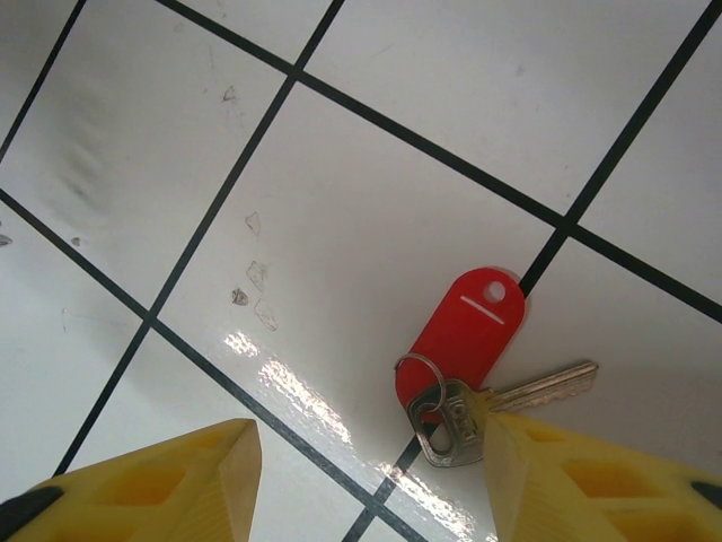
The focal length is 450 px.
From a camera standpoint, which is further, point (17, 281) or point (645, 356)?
point (17, 281)

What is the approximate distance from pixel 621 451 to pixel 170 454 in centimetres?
7.4

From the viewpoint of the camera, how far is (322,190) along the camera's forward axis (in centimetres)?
14.5

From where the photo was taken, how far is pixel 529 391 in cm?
12.4

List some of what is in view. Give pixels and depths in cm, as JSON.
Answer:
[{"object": "silver key", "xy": [504, 401], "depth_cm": 12.5}, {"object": "red plastic tag", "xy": [465, 330], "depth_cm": 12.8}]

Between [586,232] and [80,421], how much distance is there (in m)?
0.185

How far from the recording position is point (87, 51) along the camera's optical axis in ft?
0.569

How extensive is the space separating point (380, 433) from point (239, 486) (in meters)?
0.062

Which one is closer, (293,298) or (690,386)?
(690,386)

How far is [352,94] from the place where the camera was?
0.144 meters

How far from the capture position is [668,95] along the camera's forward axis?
120 millimetres

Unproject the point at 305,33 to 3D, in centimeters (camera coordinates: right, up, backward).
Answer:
(-1.9, 8.1, -14.9)

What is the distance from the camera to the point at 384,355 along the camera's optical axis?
13.7cm

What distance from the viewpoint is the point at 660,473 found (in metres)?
0.065

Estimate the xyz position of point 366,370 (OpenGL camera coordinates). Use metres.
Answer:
(0.002, -0.029, -0.138)

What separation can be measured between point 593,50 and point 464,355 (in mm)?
94

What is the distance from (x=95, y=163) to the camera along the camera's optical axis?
0.169 meters
